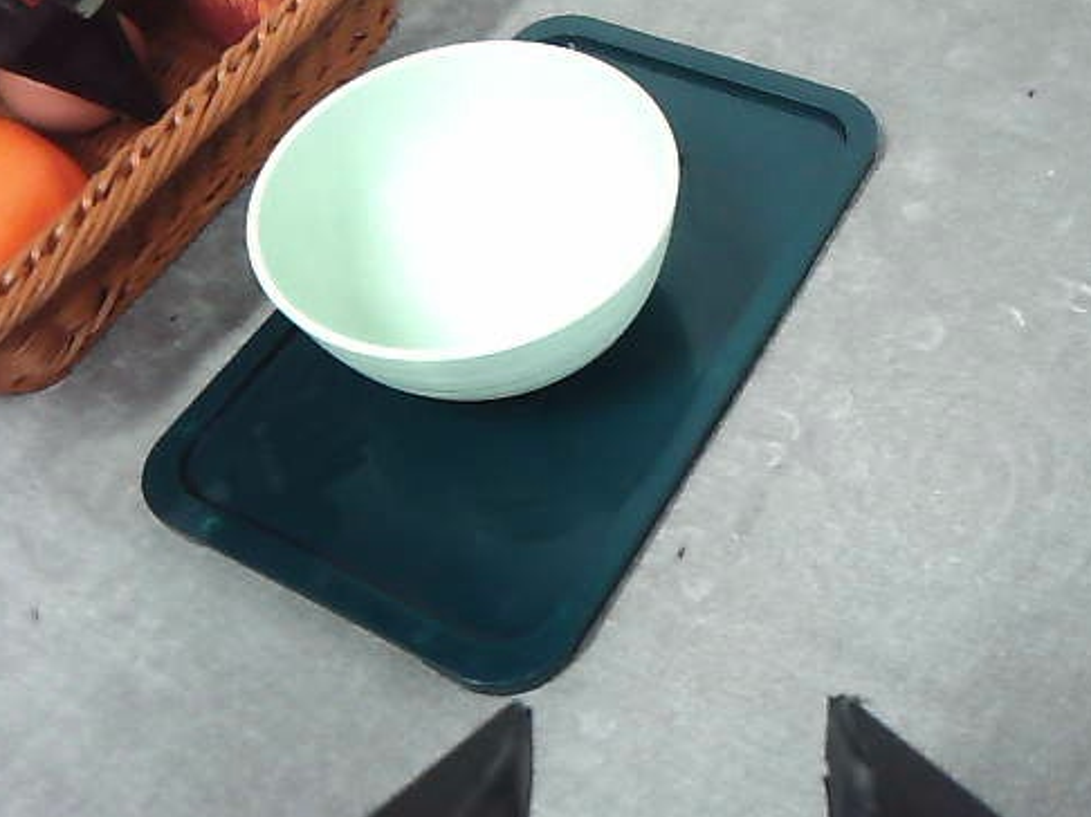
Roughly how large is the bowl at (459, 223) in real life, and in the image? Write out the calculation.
Real size ≈ 12.9 cm
Edges: (260, 174), (663, 255)
Size in pixels = √((663 - 260)² + (255 - 174)²) = 411 px
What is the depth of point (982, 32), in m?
0.422
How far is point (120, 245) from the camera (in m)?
0.355
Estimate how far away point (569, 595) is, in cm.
30.3
